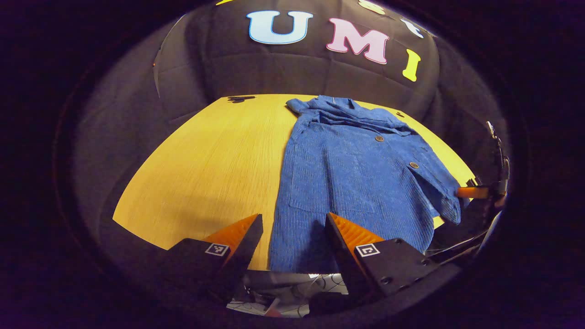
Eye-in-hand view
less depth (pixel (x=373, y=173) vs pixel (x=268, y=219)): Pixel (x=268, y=219)
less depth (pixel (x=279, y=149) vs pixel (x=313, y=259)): Pixel (x=313, y=259)
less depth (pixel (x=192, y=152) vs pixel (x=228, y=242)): Pixel (x=228, y=242)
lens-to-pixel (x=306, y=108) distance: 39 cm
